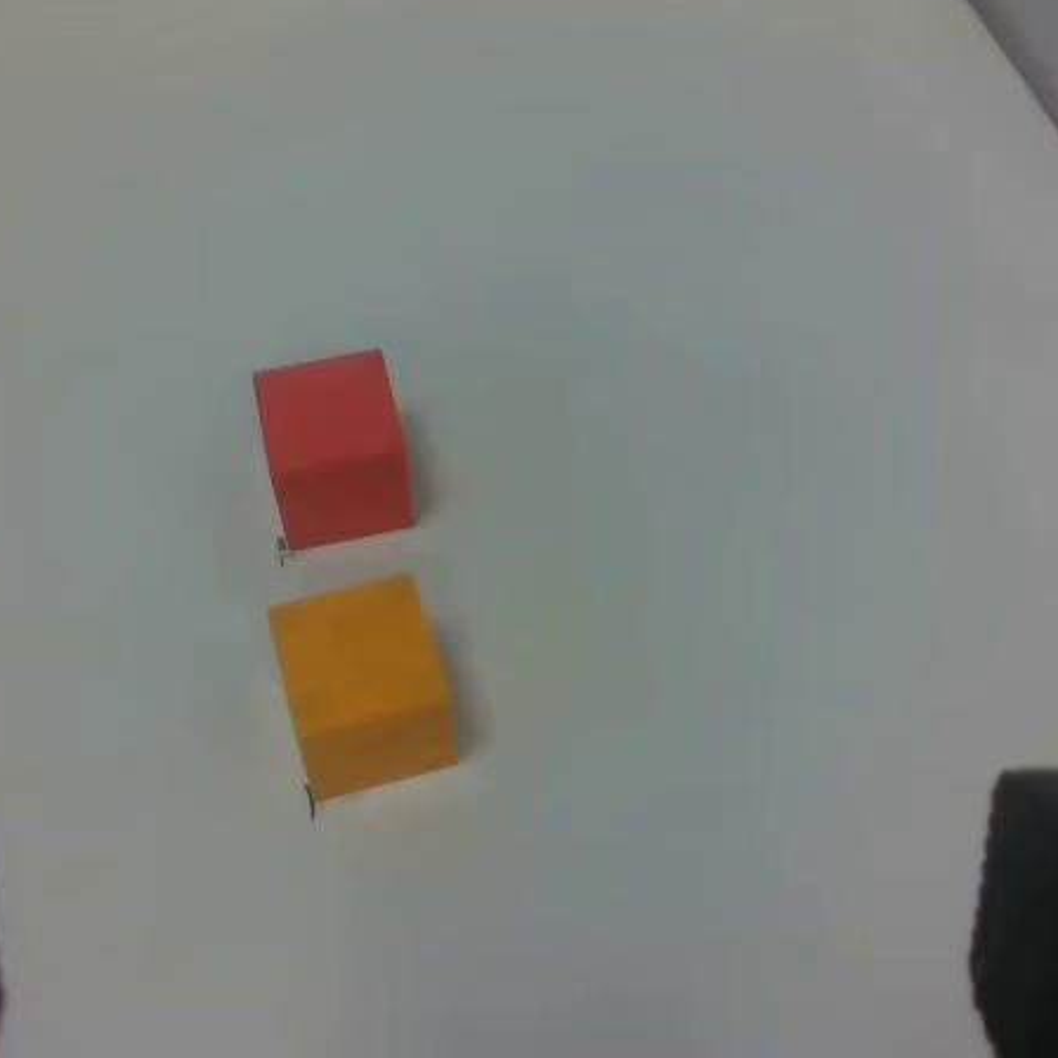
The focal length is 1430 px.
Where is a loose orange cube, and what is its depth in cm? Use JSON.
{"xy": [360, 683], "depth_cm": 37.2}
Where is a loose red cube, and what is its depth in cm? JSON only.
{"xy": [334, 442], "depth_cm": 41.7}
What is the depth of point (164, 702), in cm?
42.1
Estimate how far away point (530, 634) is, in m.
0.43
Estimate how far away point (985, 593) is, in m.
0.43
